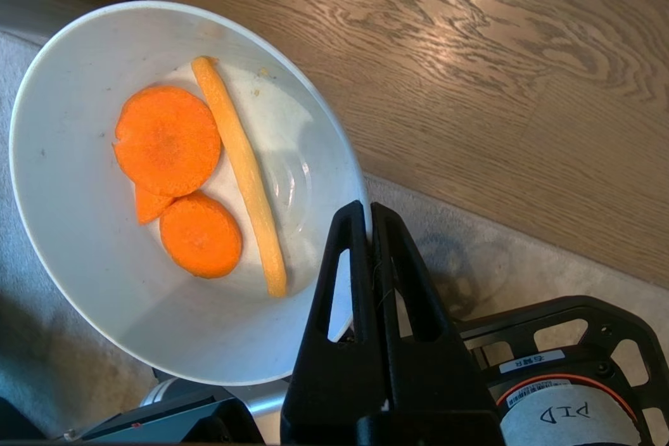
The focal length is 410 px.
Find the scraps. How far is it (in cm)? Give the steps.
Pixel: (170, 142)
Endpoints: (149, 192), (186, 90)
Apparent size = √((186 − 149)² + (192 − 90)²) = 109 px
Physical size ≈ 4.2 cm
Depth = focal length × physical size ÷ apparent size = 410 × 4.2 ÷ 109 = 15.8 cm
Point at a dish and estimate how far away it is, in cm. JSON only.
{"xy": [85, 266], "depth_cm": 15.1}
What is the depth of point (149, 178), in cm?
15.9
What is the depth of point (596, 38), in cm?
65.3
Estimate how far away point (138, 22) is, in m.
0.117
